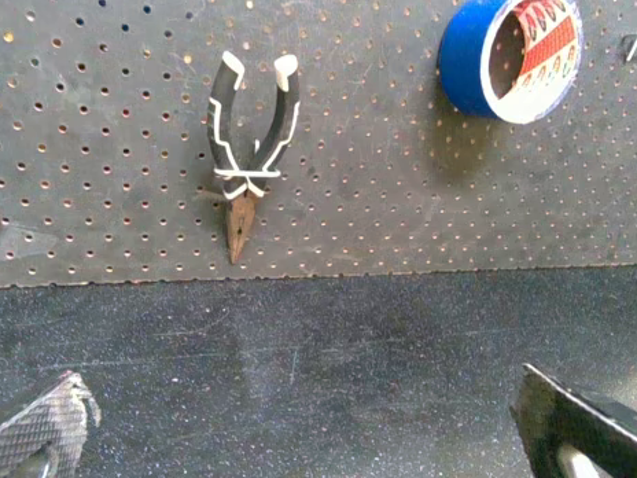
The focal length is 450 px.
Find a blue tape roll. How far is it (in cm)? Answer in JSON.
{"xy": [471, 30], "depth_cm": 31.2}
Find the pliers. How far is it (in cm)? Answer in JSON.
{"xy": [242, 177], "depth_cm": 30.9}
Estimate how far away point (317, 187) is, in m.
0.360
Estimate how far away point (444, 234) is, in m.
0.419
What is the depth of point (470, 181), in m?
0.403
